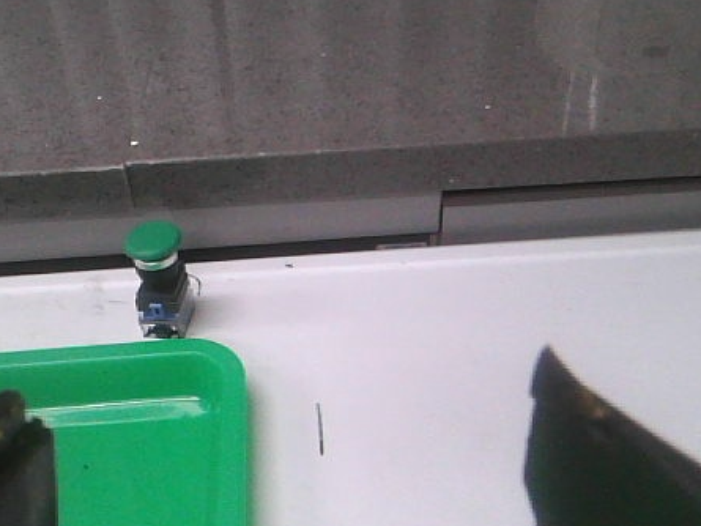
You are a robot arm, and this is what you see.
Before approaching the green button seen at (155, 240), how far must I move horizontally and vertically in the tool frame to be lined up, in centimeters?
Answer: 7.8 left and 11.0 down
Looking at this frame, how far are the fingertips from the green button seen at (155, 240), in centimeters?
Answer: 38.8
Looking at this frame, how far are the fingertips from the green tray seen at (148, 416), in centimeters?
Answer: 36.8
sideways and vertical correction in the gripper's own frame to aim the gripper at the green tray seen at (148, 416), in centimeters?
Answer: 7.7 left and 19.9 down
